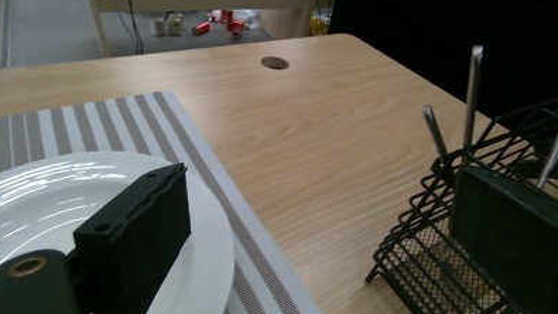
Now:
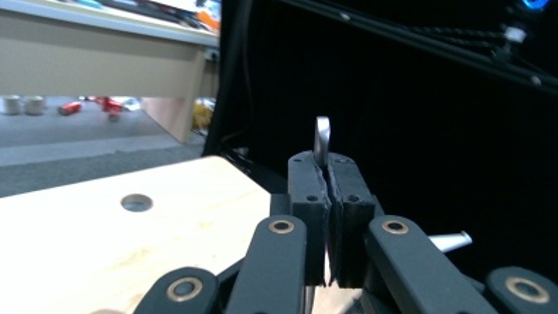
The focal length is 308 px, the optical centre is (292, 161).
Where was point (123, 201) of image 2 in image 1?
[262, 61]
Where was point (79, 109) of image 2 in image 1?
[208, 29]
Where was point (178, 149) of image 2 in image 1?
hidden
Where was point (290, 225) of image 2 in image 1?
moved
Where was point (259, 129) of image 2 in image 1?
[380, 32]
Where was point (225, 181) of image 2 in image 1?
[356, 54]
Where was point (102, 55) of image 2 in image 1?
out of view
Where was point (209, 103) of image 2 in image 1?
[325, 18]
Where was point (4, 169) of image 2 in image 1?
hidden
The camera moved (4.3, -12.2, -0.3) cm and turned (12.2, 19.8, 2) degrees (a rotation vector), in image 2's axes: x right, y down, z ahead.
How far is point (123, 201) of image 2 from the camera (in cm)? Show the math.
Match in image 1: (262, 61)
Lens distortion: small
Corrected for the turn = (262, 61) rotated by (-12.2, -19.8, -2) degrees = (147, 127)
Shift in y = 127 - 201 = -74 px
Pixels from centre = 127 - 161 = -34 px
Depth = (focal length * move down - pixels from centre * move ahead) / shift = (308 * (-12.2) - (-34) * (-0.3)) / (-74) = (-3757.6 - 10.2) / (-74) = -3767.8 / (-74) = 50.9 cm
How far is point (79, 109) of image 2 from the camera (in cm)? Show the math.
Match in image 1: (208, 29)
Lens distortion: small
Corrected for the turn = (208, 29) rotated by (-12.2, -19.8, -2) degrees = (83, 91)
Shift in y = 91 - 109 = -18 px
Pixels from centre = 91 - 161 = -70 px
Depth = (focal length * move down - pixels from centre * move ahead) / shift = (308 * (-12.2) - (-70) * (-0.3)) / (-18) = (-3757.6 - 21) / (-18) = -3778.6 / (-18) = 209.9 cm
